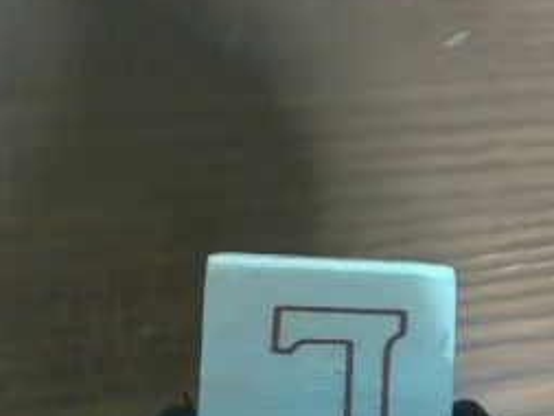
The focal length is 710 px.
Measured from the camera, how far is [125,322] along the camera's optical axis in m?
0.134

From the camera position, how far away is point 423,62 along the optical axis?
0.155m

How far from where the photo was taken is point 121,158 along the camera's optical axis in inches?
5.40

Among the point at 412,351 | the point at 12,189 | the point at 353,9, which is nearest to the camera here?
the point at 412,351

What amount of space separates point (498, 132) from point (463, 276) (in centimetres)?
3.4

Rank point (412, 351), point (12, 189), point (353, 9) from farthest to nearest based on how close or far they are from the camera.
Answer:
point (353, 9)
point (12, 189)
point (412, 351)

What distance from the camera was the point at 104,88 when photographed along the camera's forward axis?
13.8cm

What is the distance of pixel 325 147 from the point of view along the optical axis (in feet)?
0.483

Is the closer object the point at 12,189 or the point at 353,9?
the point at 12,189

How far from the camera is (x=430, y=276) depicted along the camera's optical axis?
8.7 centimetres

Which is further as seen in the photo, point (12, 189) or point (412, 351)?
point (12, 189)

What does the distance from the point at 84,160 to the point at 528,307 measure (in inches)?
3.89

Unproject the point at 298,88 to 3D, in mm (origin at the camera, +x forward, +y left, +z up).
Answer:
(147, -5, 25)

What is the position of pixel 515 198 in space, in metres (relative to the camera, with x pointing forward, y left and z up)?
(0.157, -0.054, 0.002)

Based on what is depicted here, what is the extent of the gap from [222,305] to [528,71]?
0.109 metres

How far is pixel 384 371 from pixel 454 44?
0.315 feet

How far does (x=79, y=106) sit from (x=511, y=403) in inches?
4.26

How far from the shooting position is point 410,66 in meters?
0.154

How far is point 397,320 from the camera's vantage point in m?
0.085

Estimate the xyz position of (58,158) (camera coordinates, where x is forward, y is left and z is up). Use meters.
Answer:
(0.134, 0.040, 0.009)

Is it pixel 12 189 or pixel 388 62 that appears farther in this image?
pixel 388 62

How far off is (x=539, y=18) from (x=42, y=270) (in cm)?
12.3

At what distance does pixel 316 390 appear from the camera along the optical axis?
0.277 feet
